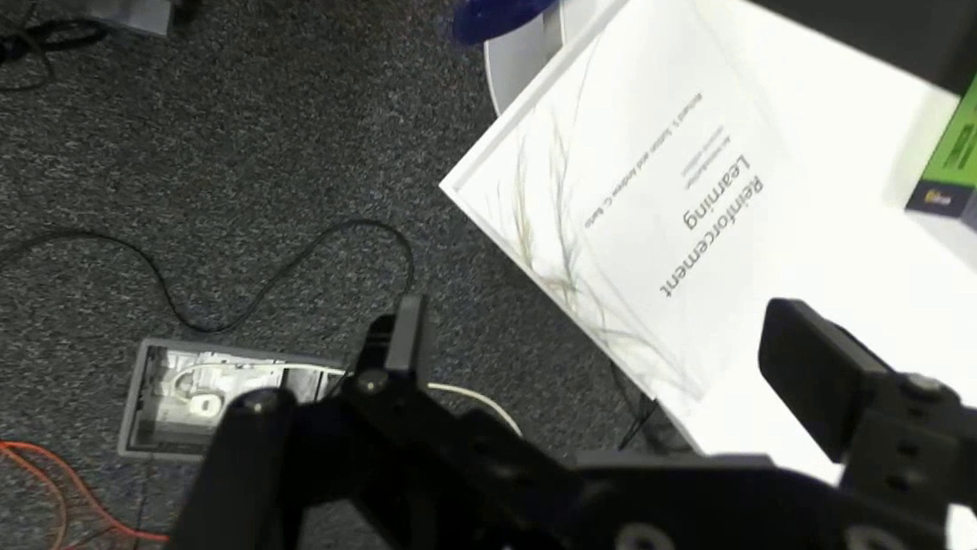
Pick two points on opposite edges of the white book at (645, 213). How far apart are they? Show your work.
True size ≈ 18.2 cm
Endpoints: (557, 302), (755, 103)
Size in pixels = √((755 − 557)² + (302 − 103)²) = 281 px
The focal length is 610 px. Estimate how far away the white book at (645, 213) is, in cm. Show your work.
Distance = focal length × true size ÷ size in pixels = 610 × 18.2 ÷ 281 = 39.5 cm
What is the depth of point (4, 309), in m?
0.936
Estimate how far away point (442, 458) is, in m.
0.090
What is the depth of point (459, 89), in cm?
110.2
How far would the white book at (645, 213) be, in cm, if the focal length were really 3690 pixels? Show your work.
Distance = focal length × true size ÷ size in pixels = 3690 × 18.2 ÷ 281 = 239.0 cm
